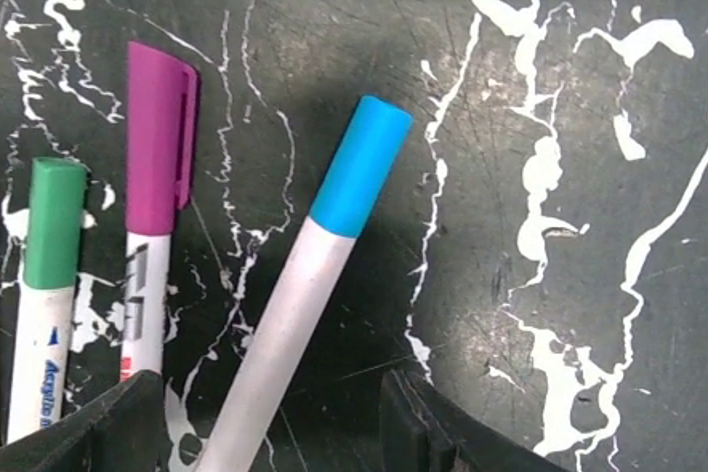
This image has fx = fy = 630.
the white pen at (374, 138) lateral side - right
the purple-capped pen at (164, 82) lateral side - left
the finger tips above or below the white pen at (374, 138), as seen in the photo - below
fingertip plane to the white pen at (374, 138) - 3 cm
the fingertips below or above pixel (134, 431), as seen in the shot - above
